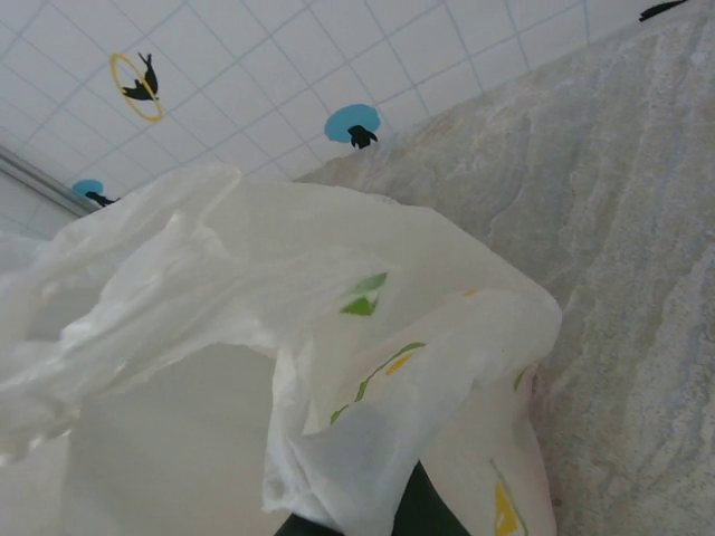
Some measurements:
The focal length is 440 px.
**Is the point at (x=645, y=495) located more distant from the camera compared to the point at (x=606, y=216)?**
No

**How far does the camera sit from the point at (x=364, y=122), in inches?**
25.1

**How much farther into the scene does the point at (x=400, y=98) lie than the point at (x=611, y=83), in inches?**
6.3

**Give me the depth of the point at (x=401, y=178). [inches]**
21.9

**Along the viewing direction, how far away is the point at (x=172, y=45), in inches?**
22.3

